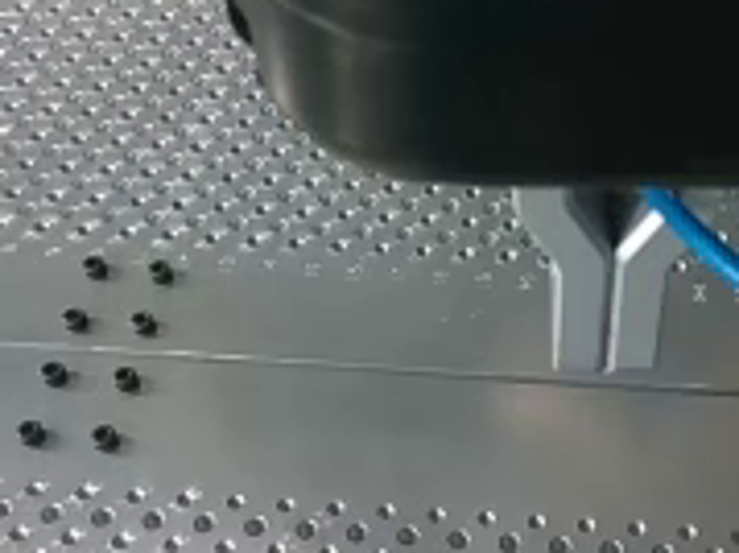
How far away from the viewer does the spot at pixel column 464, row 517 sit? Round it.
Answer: Maybe 19 inches.
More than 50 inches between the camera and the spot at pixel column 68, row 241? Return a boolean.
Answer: false
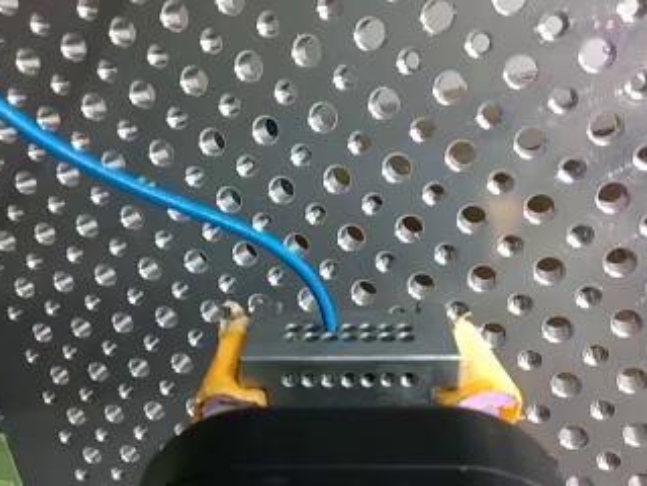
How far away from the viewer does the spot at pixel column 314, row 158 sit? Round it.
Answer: Maybe 8 inches.
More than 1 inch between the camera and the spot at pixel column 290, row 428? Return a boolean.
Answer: true
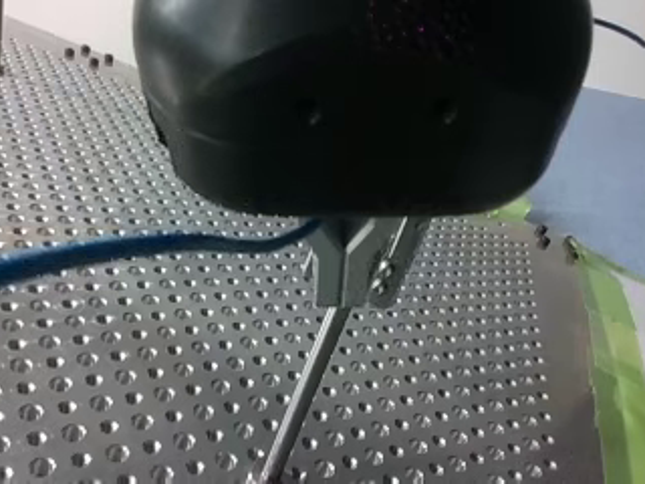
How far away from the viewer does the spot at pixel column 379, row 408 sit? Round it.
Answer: Maybe 12 inches.
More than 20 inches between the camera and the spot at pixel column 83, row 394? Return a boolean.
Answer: false
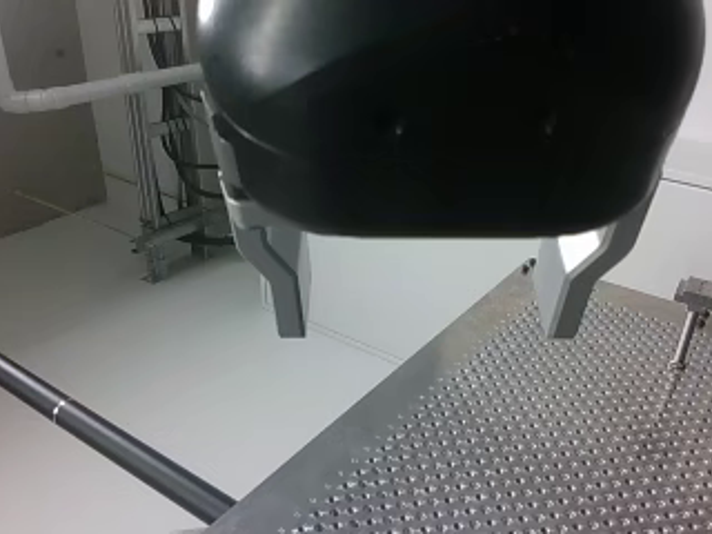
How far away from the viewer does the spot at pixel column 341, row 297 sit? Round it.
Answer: Maybe 83 inches.
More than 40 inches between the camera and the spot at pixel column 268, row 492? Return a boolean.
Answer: false
